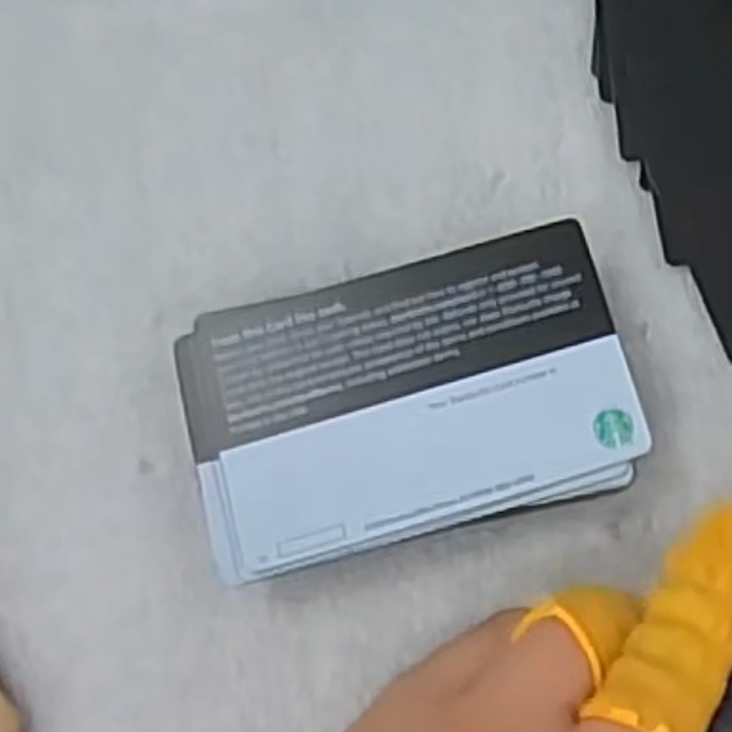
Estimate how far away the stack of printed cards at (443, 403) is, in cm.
25.1
